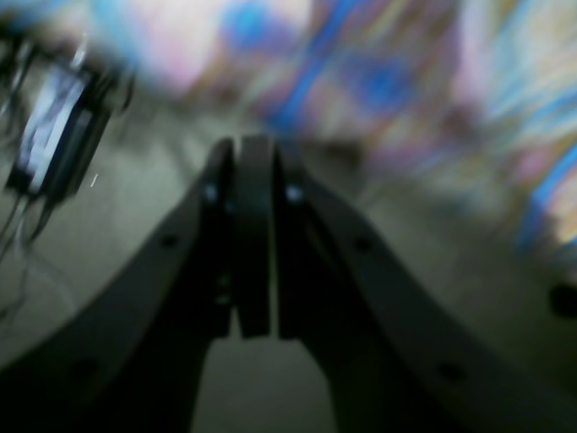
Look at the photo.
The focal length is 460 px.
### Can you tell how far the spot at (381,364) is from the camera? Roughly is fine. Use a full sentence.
The camera sees the spot at (381,364) at a depth of 3 inches.

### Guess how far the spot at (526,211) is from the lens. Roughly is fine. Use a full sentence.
The spot at (526,211) lies at roughly 6 inches from the camera.

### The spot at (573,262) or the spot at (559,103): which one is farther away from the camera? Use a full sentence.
Of the two, the spot at (573,262) and the spot at (559,103), the farther is the spot at (573,262).

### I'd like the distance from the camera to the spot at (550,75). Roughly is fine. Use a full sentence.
The range from the camera to the spot at (550,75) is 5 inches.

